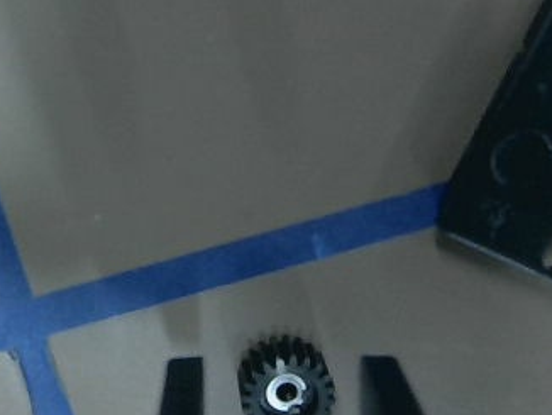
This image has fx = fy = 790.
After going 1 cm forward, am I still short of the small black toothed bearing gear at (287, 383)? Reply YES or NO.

YES

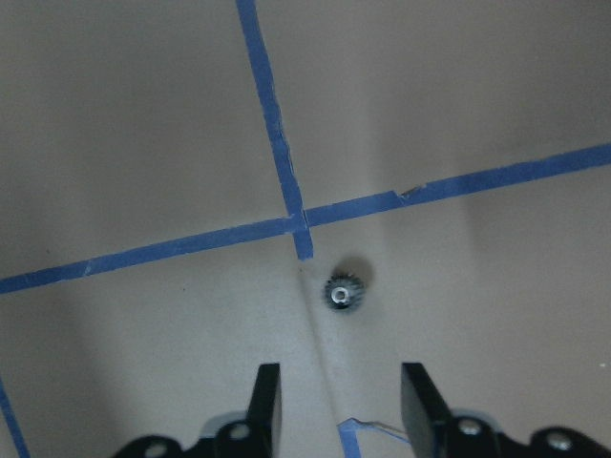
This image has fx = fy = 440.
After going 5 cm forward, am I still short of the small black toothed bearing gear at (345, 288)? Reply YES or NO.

YES

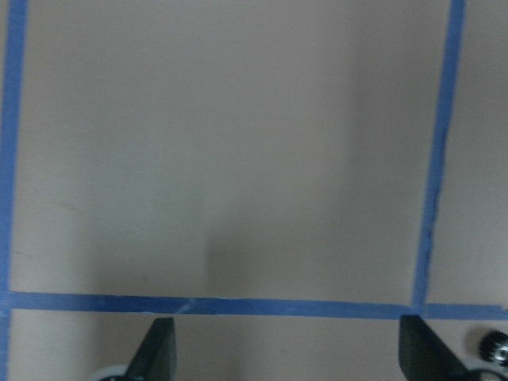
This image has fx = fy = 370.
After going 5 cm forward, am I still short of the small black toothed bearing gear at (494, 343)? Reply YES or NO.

YES

